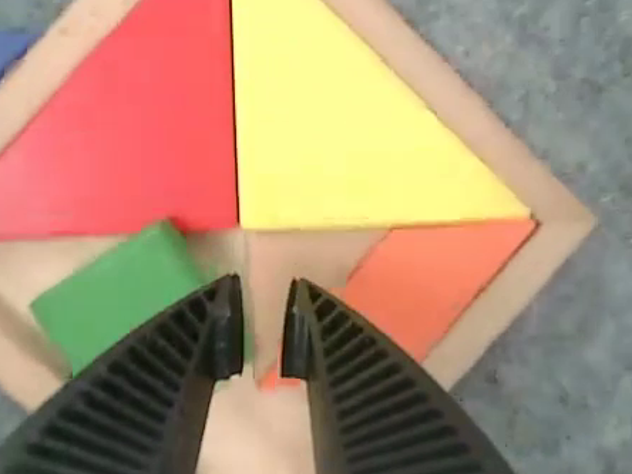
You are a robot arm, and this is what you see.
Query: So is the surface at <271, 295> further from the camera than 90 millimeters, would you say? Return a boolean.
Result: True
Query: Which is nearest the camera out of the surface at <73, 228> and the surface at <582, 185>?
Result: I'd say the surface at <73, 228>.
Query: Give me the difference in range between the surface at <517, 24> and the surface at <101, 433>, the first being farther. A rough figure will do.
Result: About 77 millimeters further away.
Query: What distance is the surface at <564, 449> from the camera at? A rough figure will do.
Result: Somewhere near 179 millimeters.
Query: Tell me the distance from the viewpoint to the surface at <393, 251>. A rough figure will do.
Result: Roughly 159 millimeters from the viewpoint.
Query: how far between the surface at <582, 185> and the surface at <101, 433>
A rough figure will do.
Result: That's roughly 135 millimeters.
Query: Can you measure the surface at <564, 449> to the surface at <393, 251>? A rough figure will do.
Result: Approximately 71 millimeters.
